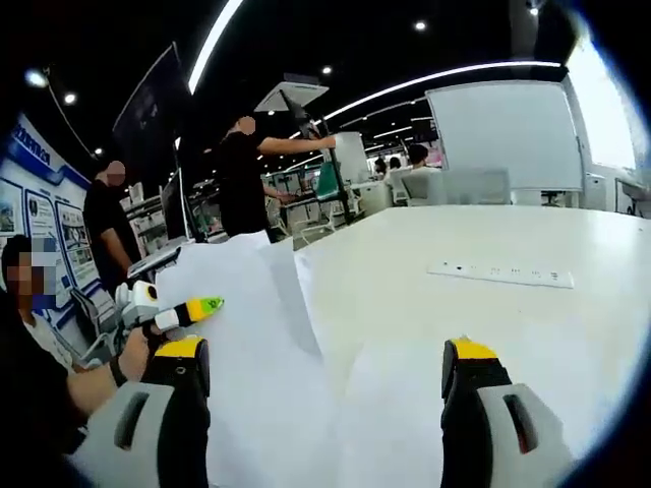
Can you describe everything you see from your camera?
I see a pale work surface with white sheets and a long socket strip on it, and two gripper jaws with yellow tips in the foreground. On the left, a hand holds a device with a yellow and green tip, and people in dark shirts stand nearby. Behind them are a large whiteboard, chairs, more people and bright strip lights on a dark ceiling.
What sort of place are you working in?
An indoor office or lab workspace
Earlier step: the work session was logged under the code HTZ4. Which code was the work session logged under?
HTZ4
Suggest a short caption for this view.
Gripper demonstration in a busy workspace
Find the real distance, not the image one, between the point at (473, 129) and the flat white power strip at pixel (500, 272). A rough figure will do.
93 centimetres
